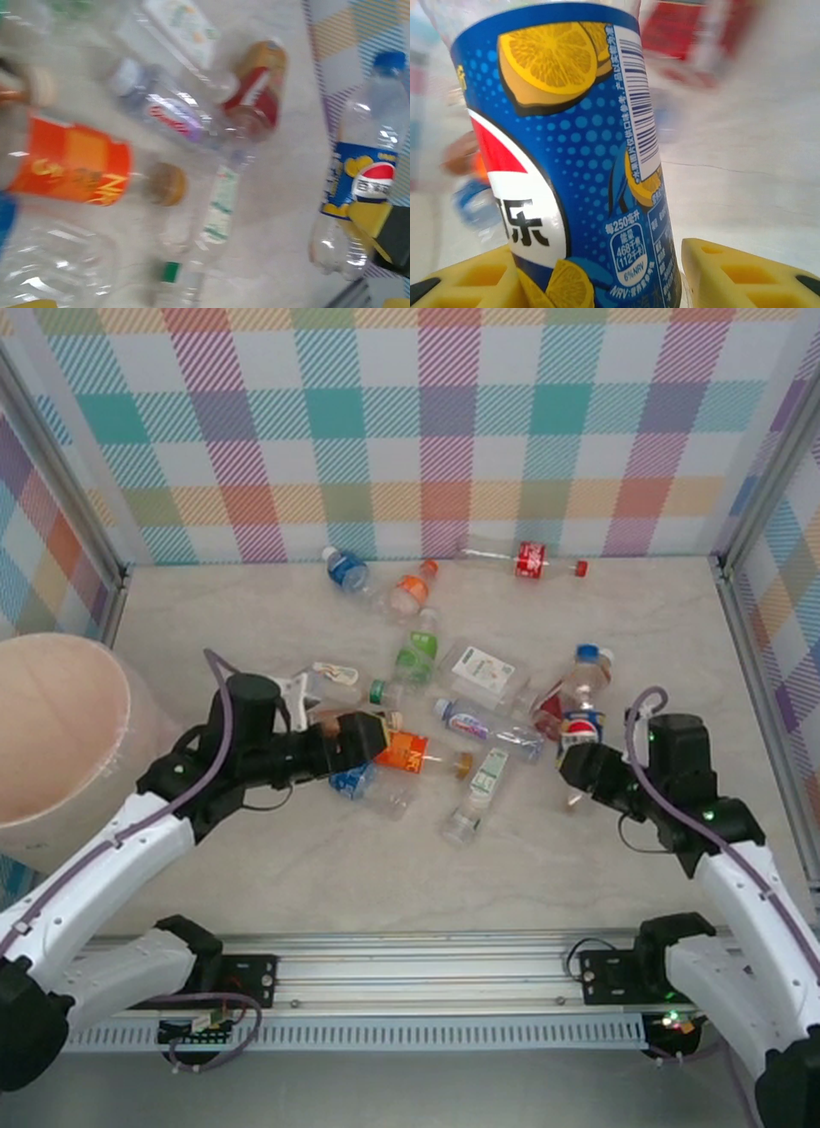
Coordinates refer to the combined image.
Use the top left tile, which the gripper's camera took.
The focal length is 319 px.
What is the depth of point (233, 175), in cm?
32.9
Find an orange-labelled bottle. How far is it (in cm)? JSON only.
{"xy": [72, 172], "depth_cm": 20.9}
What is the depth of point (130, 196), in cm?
30.6
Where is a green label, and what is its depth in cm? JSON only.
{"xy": [220, 204], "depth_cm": 31.0}
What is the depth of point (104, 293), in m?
0.274
